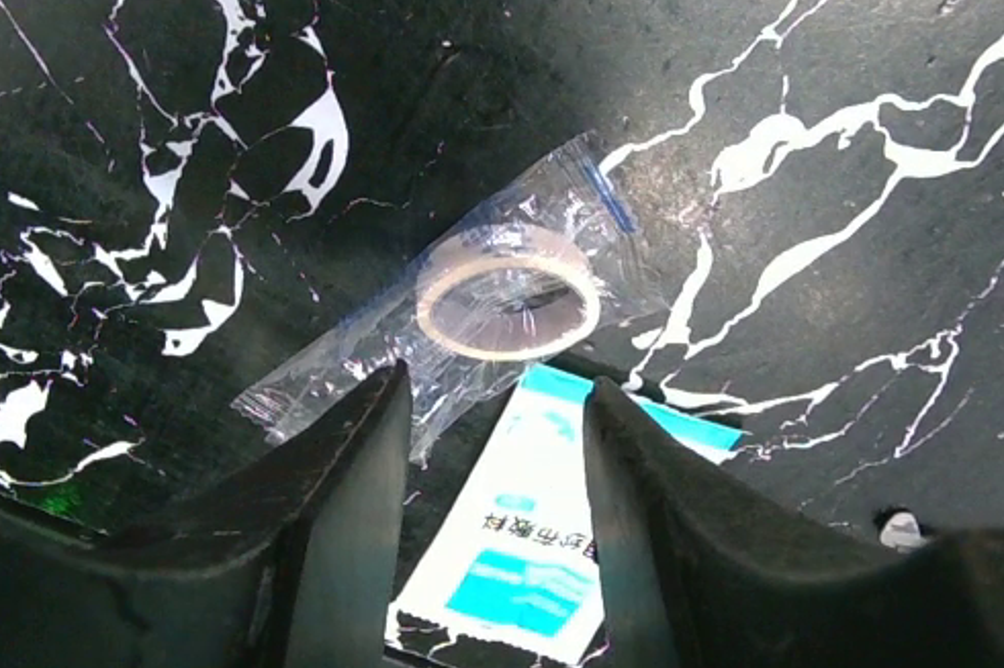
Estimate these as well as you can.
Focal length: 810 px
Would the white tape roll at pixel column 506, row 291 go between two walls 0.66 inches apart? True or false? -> False.
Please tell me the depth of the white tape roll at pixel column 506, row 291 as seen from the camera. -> 16.5 centimeters.
